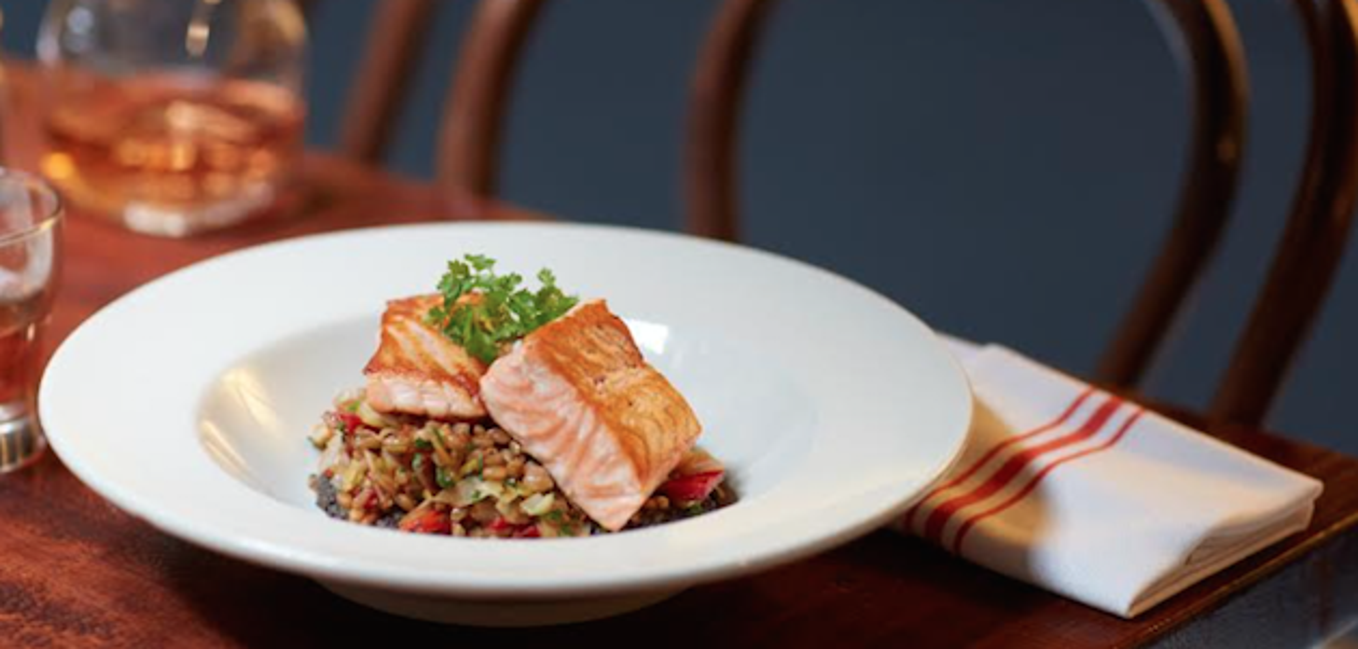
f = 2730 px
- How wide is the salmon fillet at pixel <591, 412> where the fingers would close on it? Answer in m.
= 0.043
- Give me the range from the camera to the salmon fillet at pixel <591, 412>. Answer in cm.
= 81.7
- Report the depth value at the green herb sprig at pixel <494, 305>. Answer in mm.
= 857
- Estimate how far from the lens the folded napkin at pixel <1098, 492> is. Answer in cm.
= 87.9
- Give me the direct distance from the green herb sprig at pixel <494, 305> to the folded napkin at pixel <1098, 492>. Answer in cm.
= 20.3
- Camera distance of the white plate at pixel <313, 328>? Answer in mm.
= 946
